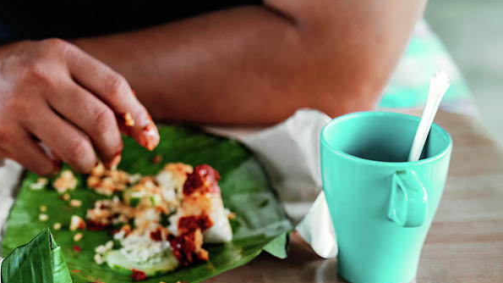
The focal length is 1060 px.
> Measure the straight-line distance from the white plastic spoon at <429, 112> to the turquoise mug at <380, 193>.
5.6 centimetres
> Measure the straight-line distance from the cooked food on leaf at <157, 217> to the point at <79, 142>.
8.0 centimetres
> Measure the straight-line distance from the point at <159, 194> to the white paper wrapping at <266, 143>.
10.5 centimetres
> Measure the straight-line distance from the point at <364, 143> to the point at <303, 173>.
9.6 centimetres
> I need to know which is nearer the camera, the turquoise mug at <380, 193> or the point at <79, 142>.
the turquoise mug at <380, 193>
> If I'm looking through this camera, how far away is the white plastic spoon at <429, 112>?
62.5 centimetres
